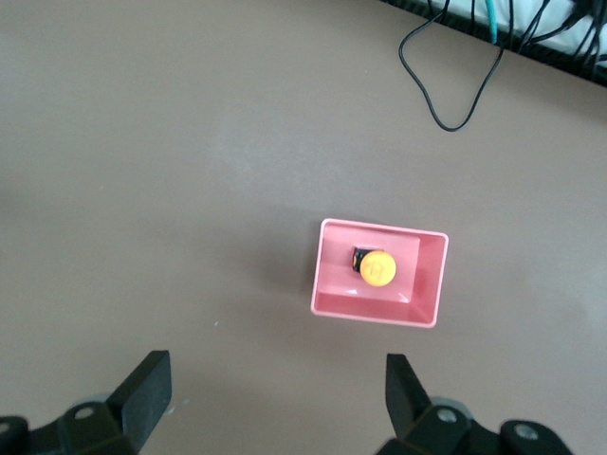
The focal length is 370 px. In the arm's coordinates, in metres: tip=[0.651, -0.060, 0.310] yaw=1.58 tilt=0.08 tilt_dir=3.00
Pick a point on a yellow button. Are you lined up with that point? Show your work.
Yellow button: at (377, 264)
Spot straight below the gripper: (292, 266)
Gap right in the image ≈ 0.093 m
Gap up in the image ≈ 0.010 m
Image right, in the arm's axes = (cos(yaw), sin(yaw)) = (cos(1.58), sin(1.58)) = (-0.009, 1.000)
Image up, in the arm's axes = (-sin(yaw), cos(yaw)) = (-1.000, -0.009)
Move = gap right × image right + gap up × image up = 0.093 × (-0.009, 1.000) + 0.010 × (-1.000, -0.009) = (-0.011, 0.093) m
Target = tip + move = (0.651, -0.060) + (-0.011, 0.093) = (0.640, 0.033) m
Distance to move = √((-0.011)² + 0.093²) = 0.094 m
Lined up (within 0.02 m)? 0.094 ≥ 0.02, so no
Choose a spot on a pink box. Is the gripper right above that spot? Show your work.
Pink box: at (405, 302)
Spot straight below the gripper: (292, 266)
Gap right in the image ≈ 0.147 m
Gap up in the image ≈ -0.051 m
Image right, in the arm's axes = (cos(yaw), sin(yaw)) = (cos(1.58), sin(1.58)) = (-0.009, 1.000)
Image up, in the arm's axes = (-sin(yaw), cos(yaw)) = (-1.000, -0.009)
Move = gap right × image right + gap up × image up = 0.147 × (-0.009, 1.000) + (-0.051) × (-1.000, -0.009) = (0.050, 0.147) m
Target = tip + move = (0.651, -0.060) + (0.050, 0.147) = (0.701, 0.087) m
Distance to move = √(0.050² + 0.147²) = 0.155 m
Lined up (within 0.02 m)? 0.155 ≥ 0.02, so no
